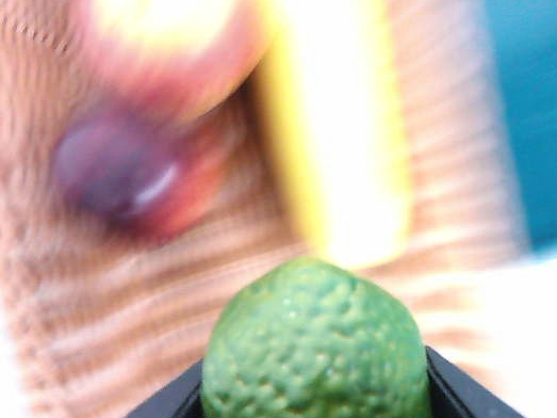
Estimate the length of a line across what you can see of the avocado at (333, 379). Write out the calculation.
True size: about 4.6 cm
Edge pixels: (202, 379), (428, 379)
Size in pixels = 428 - 202 = 226 px
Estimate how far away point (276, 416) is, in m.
0.09
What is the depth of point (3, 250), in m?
0.23
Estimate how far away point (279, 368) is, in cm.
8.7
